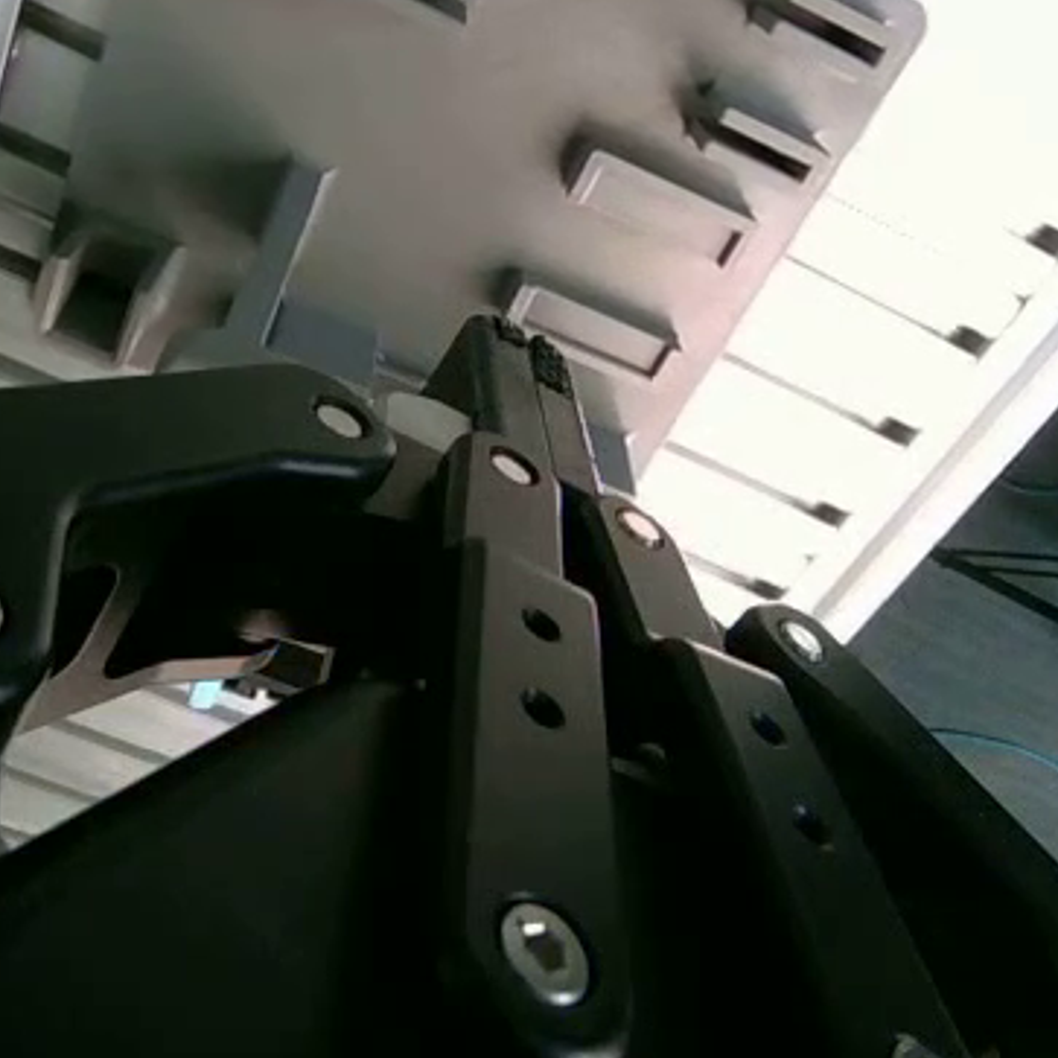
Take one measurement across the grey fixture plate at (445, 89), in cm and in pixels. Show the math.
Physical span ≈ 21.5 cm
Opposite edges: (108, 23), (831, 166)
Apparent span = sqrt((831 - 108)^2 + (166 - 23)^2) = 737 px
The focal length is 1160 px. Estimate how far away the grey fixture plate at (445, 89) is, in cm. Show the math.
Distance = focal length * physical span / apparent span = 1160 * 21.5 / 737 = 33.8 cm
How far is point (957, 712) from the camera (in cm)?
156.9
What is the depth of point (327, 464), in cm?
11.0
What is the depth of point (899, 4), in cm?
32.6
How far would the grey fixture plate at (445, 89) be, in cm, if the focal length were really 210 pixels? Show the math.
Distance = focal length * physical span / apparent span = 210 * 21.5 / 737 = 6.1 cm
